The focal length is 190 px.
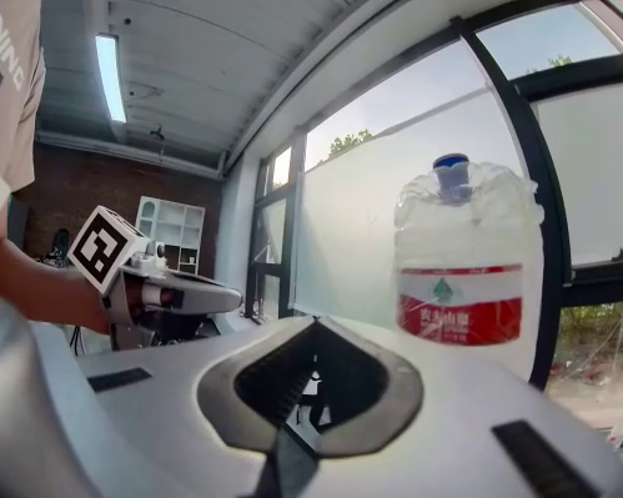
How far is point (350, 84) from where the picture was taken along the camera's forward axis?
3.791 ft

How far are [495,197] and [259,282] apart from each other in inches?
91.91

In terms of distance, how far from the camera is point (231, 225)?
2302 mm

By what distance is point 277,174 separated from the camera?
2223mm

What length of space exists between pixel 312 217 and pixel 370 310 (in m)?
0.842

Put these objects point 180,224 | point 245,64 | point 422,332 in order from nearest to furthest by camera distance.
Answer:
1. point 422,332
2. point 245,64
3. point 180,224

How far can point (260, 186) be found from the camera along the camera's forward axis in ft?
7.883

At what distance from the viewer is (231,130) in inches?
85.86

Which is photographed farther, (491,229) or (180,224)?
(180,224)

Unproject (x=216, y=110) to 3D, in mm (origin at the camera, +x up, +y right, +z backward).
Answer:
(1619, -1169, -1766)

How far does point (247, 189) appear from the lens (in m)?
2.342

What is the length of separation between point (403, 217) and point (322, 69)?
1473 mm

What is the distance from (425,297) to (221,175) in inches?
131.42

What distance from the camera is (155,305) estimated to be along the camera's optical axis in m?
0.169

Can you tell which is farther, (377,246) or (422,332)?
(377,246)

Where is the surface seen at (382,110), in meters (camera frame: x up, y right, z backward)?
(0.935, 0.485, -1.023)

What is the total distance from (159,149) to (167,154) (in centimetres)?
21.7

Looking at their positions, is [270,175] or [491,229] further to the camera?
[270,175]

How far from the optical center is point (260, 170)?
243.7 cm

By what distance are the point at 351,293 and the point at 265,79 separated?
206.9 centimetres

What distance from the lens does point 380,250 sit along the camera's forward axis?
3.343 feet

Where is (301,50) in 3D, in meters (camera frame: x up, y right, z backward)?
(1.657, -0.107, -1.078)

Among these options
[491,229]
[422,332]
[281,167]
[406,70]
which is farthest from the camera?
[281,167]
